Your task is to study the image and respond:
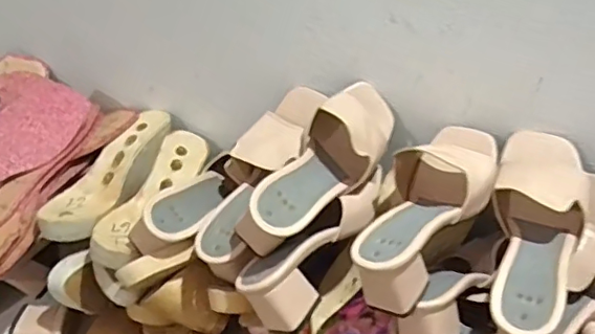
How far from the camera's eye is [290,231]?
53.4 cm

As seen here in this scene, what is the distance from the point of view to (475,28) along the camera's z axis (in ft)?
1.983

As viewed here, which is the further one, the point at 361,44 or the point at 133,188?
the point at 133,188

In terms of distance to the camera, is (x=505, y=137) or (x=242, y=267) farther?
(x=505, y=137)

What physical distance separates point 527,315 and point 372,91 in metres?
0.284

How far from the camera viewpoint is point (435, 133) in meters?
0.668

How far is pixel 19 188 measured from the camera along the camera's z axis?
2.283 feet

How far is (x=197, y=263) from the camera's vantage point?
2.147 ft

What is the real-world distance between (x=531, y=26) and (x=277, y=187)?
0.299 metres

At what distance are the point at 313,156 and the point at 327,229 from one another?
7.5cm

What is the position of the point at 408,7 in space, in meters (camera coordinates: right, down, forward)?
(0.113, -0.162, 0.605)

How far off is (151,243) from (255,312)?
6.32 inches

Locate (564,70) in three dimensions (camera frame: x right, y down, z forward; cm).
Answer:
(26.7, -9.6, 59.8)

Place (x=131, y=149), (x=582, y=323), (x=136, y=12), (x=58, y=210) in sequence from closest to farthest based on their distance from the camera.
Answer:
(x=582, y=323) < (x=58, y=210) < (x=131, y=149) < (x=136, y=12)

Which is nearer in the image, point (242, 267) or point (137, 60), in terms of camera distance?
point (242, 267)

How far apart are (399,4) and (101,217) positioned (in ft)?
1.323

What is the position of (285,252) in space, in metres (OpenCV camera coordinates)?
(-0.011, 0.081, 0.555)

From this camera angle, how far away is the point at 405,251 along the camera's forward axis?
0.501 meters

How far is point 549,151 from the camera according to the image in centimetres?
62.1

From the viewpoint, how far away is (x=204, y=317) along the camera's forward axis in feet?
2.093

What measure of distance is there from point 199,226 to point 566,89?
15.67 inches

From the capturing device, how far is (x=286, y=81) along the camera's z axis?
69.8 centimetres

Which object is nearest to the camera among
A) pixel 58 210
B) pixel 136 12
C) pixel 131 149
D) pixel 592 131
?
pixel 592 131
